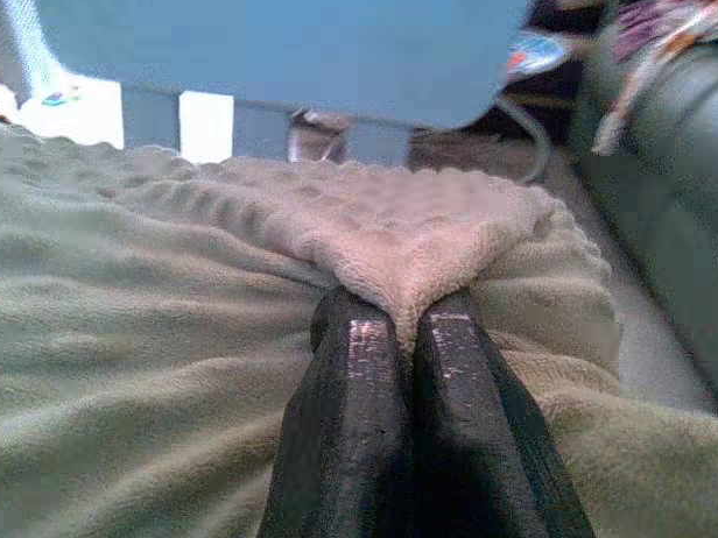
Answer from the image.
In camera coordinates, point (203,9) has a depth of 30.2 cm.
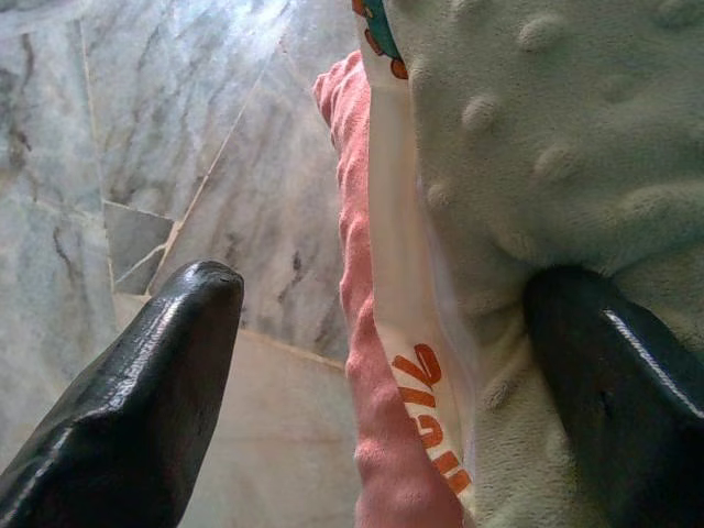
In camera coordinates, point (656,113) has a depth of 8.0 cm.
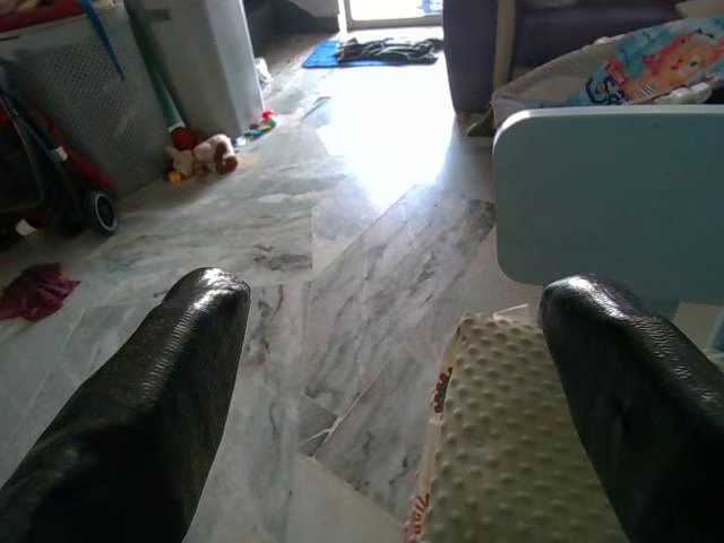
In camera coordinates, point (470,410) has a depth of 47.7 cm.
